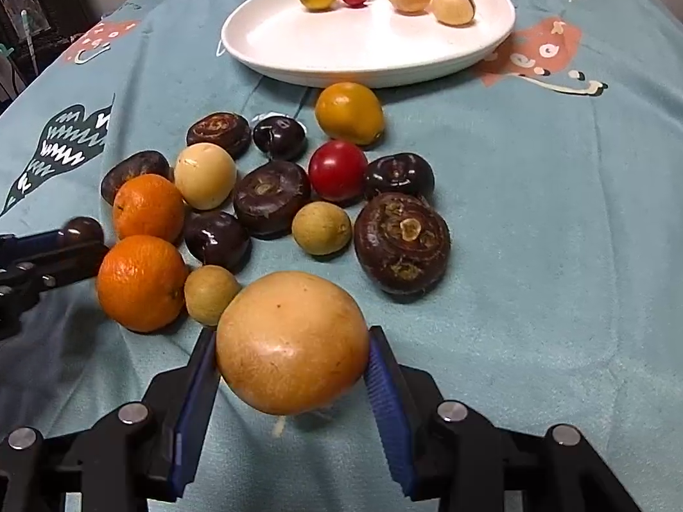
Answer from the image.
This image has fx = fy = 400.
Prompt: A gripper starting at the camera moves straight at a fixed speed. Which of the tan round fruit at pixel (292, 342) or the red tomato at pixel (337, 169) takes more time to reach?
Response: the red tomato

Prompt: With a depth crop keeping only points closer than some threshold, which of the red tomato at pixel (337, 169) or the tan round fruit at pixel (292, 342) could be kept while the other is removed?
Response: the tan round fruit

